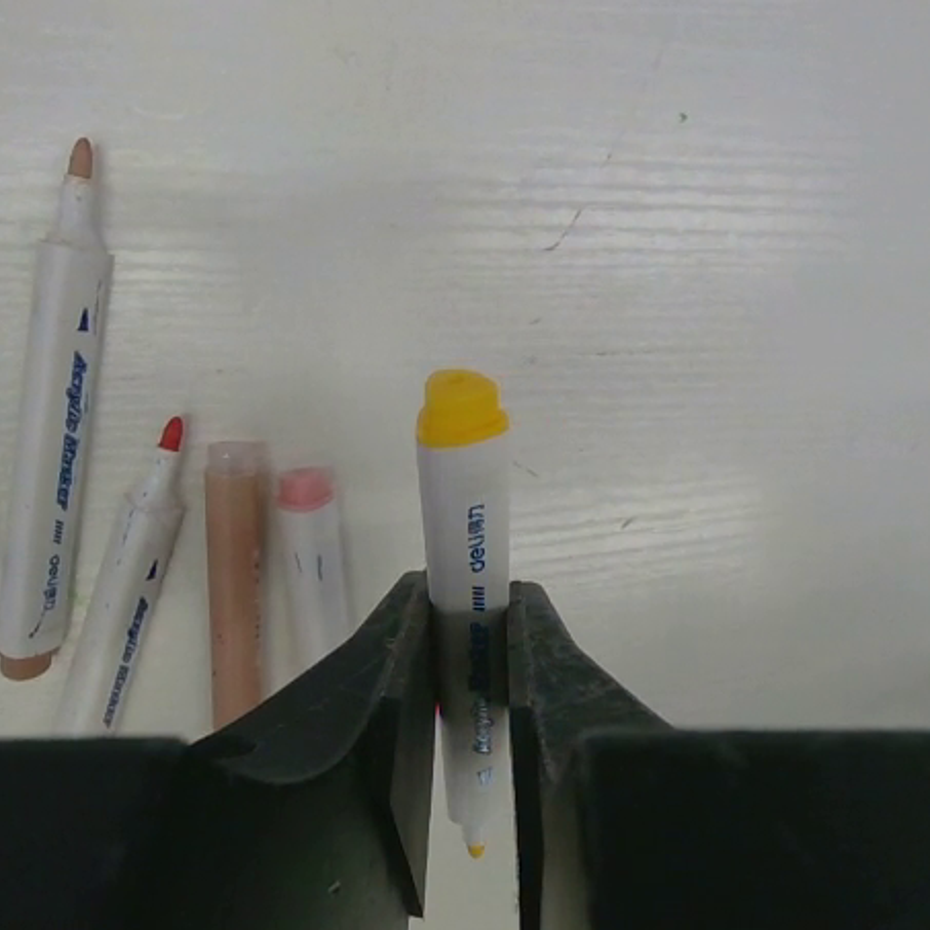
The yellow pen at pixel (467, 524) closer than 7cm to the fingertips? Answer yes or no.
Yes

